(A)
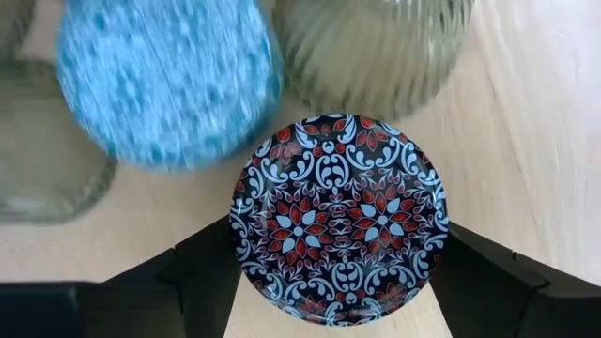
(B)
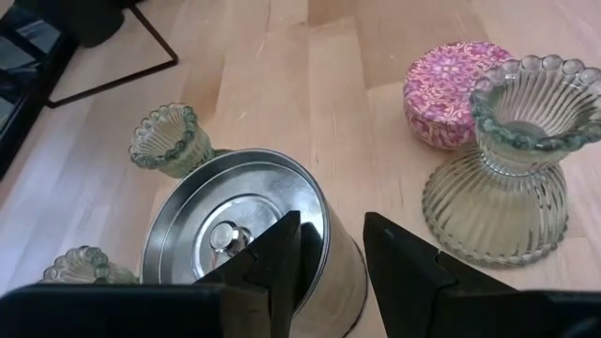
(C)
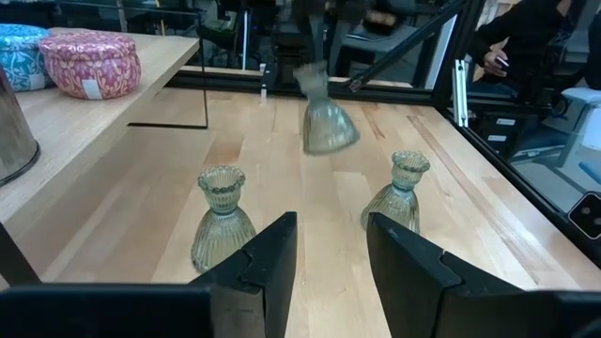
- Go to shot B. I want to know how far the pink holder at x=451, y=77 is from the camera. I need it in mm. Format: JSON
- {"answer_mm": 163}
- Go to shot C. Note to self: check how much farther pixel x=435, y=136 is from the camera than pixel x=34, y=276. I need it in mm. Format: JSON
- {"answer_mm": 448}
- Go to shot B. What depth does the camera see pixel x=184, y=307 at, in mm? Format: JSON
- {"answer_mm": 35}
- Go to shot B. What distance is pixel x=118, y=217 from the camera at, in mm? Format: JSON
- {"answer_mm": 250}
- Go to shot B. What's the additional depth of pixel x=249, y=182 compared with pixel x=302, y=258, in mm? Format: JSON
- {"answer_mm": 24}
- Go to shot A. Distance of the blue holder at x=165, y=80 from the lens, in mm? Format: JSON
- {"answer_mm": 87}
